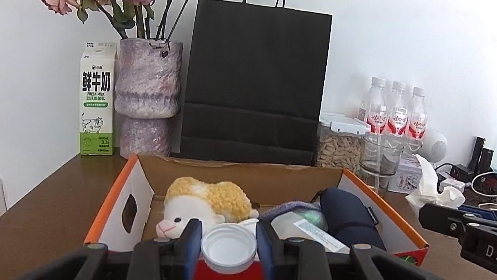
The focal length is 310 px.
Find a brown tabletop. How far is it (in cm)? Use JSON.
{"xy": [41, 221], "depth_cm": 34.3}
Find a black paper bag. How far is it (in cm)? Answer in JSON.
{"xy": [257, 82], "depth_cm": 53.9}
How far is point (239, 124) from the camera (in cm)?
56.1
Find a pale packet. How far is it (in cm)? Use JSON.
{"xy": [308, 229], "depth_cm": 28.6}
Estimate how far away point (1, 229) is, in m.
0.30
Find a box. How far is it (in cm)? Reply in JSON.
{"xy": [402, 229], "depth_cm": 30.0}
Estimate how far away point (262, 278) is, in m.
0.23
